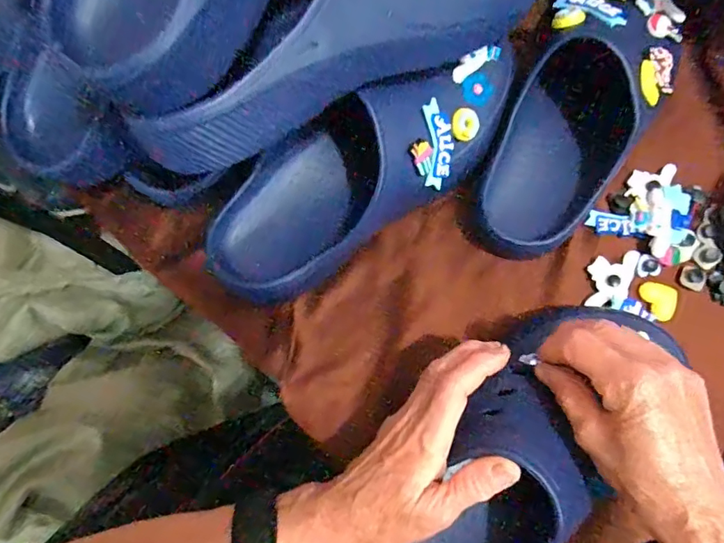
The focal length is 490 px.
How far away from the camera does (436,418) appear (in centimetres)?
28.6

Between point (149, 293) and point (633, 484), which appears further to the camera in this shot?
point (149, 293)

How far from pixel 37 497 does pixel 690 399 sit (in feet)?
2.660

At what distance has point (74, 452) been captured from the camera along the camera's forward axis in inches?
29.36

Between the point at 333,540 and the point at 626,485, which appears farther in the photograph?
the point at 333,540

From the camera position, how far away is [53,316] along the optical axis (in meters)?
0.828

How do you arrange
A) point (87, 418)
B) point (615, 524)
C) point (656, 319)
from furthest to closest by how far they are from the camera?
point (87, 418)
point (656, 319)
point (615, 524)

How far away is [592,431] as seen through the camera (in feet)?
0.846

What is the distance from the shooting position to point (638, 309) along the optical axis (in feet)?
1.229

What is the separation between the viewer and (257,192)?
402mm

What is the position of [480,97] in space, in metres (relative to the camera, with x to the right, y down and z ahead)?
(0.096, -0.138, 0.390)

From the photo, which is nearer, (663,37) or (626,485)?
(626,485)

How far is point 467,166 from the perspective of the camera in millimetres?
401

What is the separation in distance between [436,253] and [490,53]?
0.164 metres

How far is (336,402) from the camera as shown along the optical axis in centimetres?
38.1

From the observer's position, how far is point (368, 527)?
27.9 centimetres

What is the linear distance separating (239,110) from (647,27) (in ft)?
1.098

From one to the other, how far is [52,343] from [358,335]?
2.322ft

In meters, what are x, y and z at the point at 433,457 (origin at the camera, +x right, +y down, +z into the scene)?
(0.043, 0.109, 0.281)

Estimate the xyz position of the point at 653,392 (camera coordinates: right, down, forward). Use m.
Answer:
(0.148, 0.061, 0.235)

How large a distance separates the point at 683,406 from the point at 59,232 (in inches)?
29.81

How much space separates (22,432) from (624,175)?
0.837 m

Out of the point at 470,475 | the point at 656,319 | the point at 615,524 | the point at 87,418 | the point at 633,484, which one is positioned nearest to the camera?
the point at 633,484
